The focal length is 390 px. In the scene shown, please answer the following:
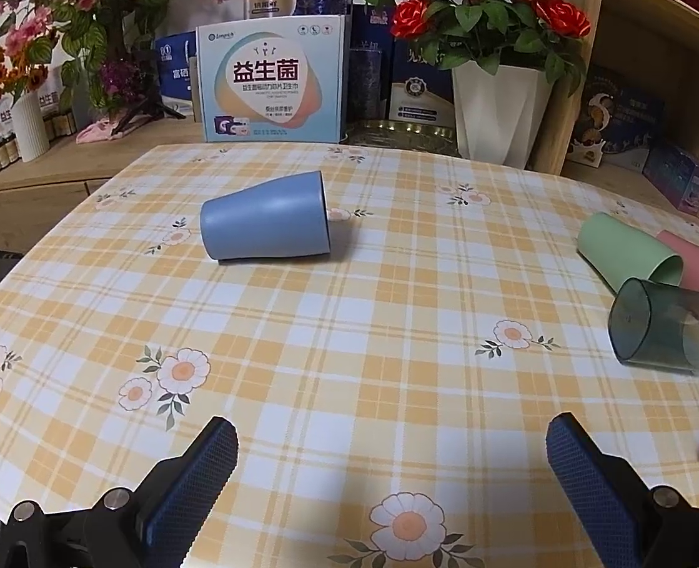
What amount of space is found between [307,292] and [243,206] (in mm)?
87

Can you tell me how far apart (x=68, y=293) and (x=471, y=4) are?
543 mm

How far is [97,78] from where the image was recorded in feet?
2.395

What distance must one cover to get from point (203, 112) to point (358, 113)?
0.313m

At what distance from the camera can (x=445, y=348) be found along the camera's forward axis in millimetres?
261

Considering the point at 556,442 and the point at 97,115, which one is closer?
the point at 556,442

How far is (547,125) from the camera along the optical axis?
52.1cm

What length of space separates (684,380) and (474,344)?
0.656 ft

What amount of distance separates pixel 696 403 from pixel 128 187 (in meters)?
0.700

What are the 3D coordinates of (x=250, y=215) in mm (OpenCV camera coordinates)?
(-79, -55, 298)

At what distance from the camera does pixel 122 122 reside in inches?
31.39

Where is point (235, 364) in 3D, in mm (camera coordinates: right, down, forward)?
(-77, 53, 247)

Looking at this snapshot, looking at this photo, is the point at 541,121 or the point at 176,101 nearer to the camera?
the point at 541,121

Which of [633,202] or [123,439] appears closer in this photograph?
[123,439]

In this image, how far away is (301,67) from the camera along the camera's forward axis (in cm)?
57.9

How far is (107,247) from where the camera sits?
1.175 ft

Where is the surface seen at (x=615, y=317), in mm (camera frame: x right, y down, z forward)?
(219, 25, 263)

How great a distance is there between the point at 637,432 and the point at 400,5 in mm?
568

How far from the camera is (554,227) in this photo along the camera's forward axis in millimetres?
407

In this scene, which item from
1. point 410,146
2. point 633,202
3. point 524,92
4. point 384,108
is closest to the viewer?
point 524,92

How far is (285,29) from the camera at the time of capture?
53.6cm

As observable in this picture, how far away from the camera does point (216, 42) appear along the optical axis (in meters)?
0.559

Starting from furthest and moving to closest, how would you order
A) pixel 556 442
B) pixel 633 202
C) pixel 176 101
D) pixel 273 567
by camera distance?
pixel 176 101
pixel 633 202
pixel 273 567
pixel 556 442
